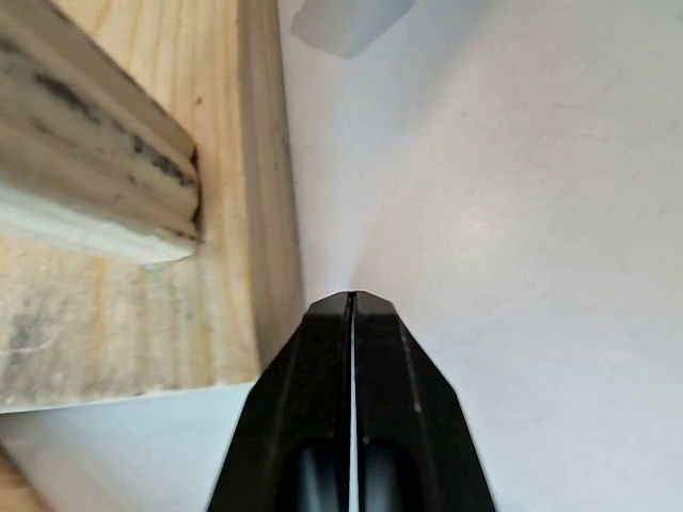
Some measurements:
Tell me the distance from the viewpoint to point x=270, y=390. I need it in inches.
It's 2.4 inches away.
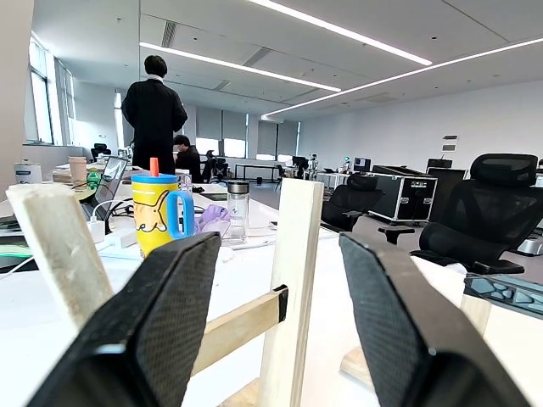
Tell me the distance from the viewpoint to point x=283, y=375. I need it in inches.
It's 8.4 inches away.
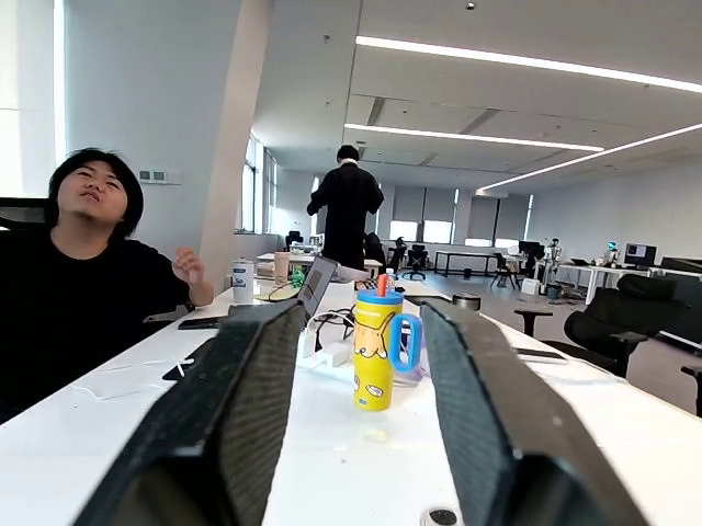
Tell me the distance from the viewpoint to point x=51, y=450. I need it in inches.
It's 16.6 inches away.
